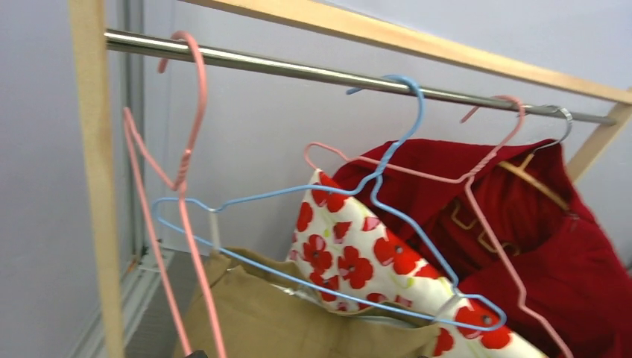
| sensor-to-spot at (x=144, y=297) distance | 0.533 m. |
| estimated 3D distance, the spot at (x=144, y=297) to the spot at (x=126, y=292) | 0.031 m. |
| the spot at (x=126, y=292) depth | 0.532 m. |
